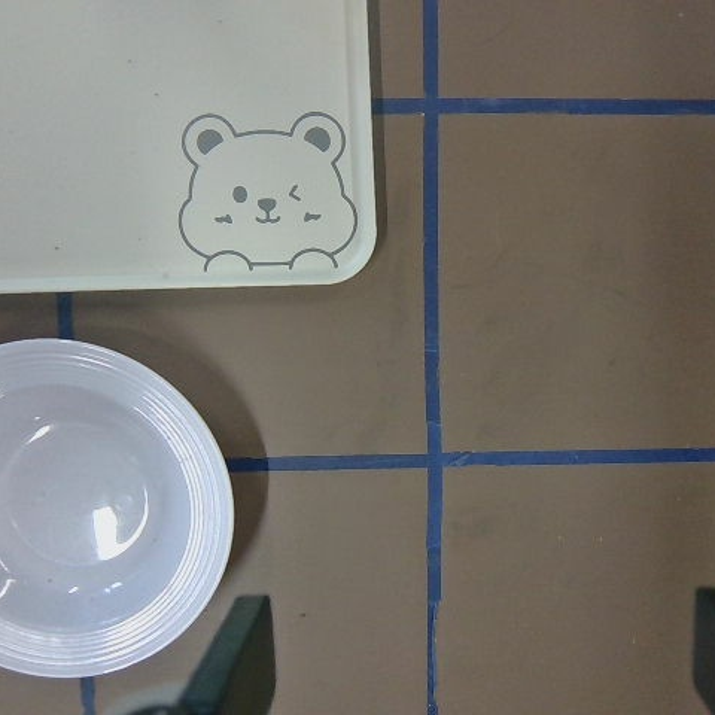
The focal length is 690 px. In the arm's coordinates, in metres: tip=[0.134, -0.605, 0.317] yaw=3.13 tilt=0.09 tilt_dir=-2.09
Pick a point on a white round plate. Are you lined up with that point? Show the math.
White round plate: at (91, 498)
Going straight down, the gripper lands at: (427, 425)
Offset right in the picture: about -0.229 m
Offset up in the picture: about -0.042 m
Picture right, in the arm's axes = (cos(yaw), sin(yaw)) = (cos(3.13), sin(3.13)) = (-1.000, 0.012)
Picture up, in the arm's axes = (-sin(yaw), cos(yaw)) = (-0.012, -1.000)
Move = offset right * picture right + offset up * picture up = -0.229 * (-1.000, 0.012) + (-0.042) * (-0.012, -1.000) = (0.230, 0.039) m
Target = tip + move = (0.134, -0.605) + (0.230, 0.039) = (0.364, -0.566) m
Distance to move = sqrt(0.230^2 + 0.039^2) = 0.233 m
Lined up (within 0.02 m)? 0.233 >= 0.02, so no
